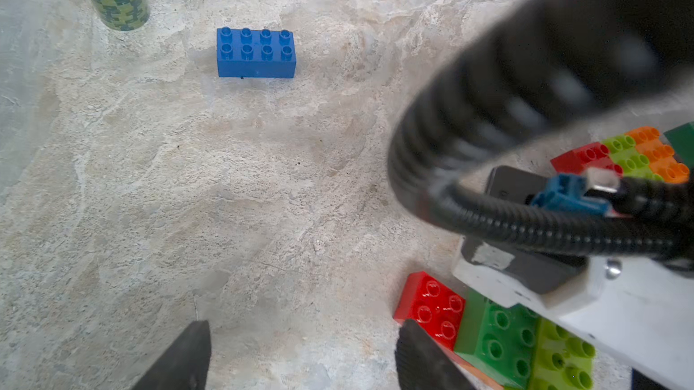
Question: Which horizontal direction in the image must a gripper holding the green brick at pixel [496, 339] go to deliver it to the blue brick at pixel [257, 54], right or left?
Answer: left

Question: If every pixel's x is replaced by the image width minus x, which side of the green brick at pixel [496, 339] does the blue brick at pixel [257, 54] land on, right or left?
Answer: right

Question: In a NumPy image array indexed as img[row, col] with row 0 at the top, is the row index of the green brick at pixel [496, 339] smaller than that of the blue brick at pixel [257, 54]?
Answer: no

